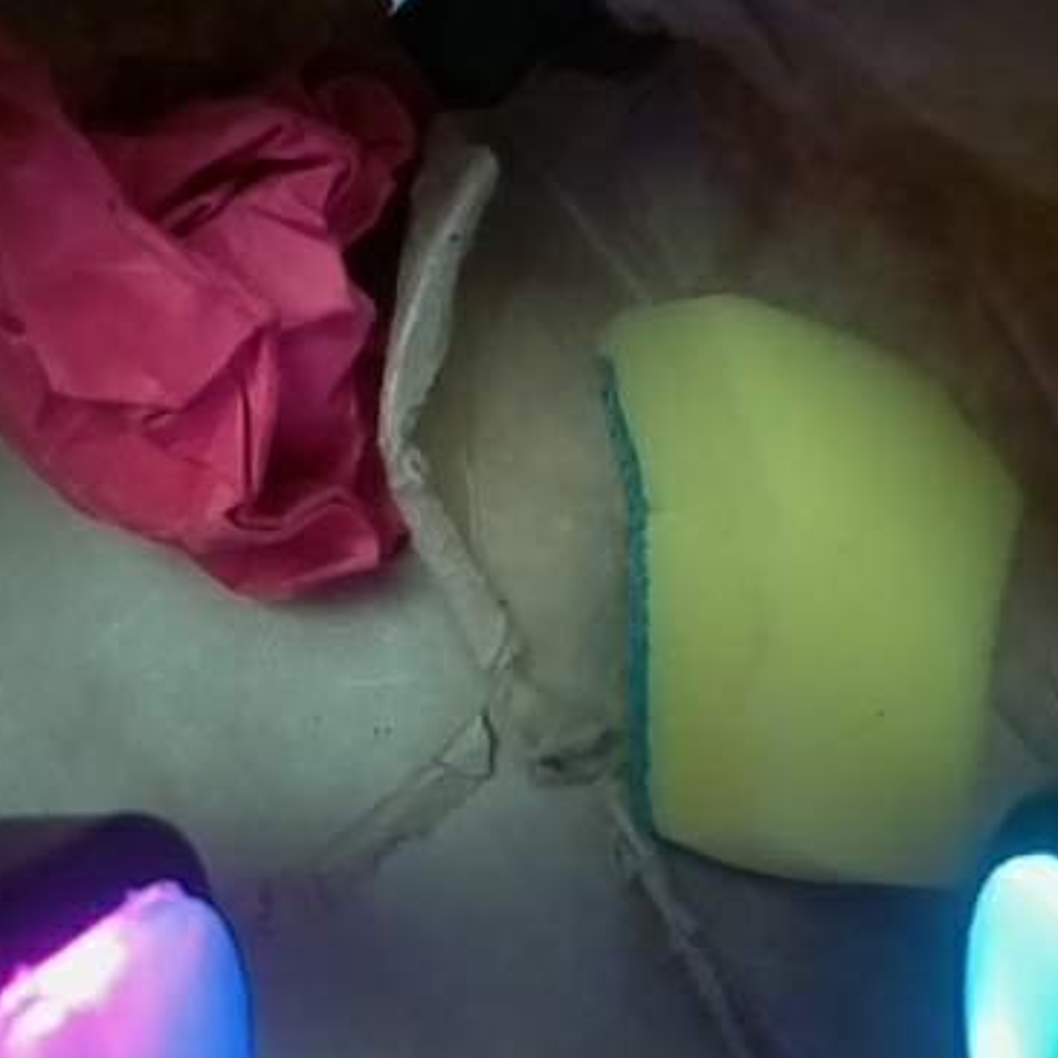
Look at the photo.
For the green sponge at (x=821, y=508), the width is 4.0 centimetres.
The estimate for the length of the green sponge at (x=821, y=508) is 5.7 centimetres.
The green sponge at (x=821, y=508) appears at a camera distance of 9.5 centimetres.
